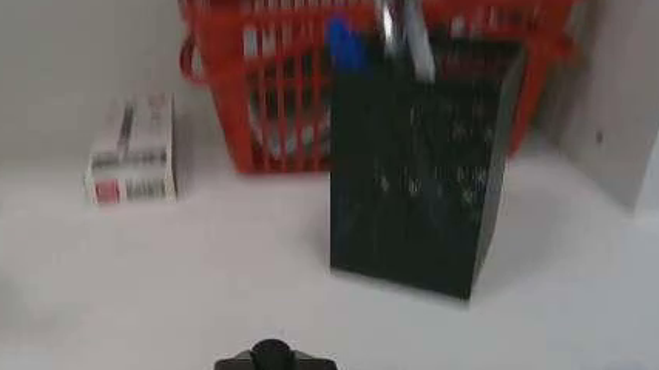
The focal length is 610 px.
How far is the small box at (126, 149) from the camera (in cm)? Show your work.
Real size: about 5.9 cm
Edges: (89, 151), (174, 147)
Apparent size = sqrt((174 - 89)^2 + (151 - 147)^2) = 85 px
Depth = focal length * real size / apparent size = 610 * 5.9 / 85 = 42.3 cm
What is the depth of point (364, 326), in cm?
28.2
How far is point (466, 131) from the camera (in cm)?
24.8
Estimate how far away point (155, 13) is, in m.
0.507
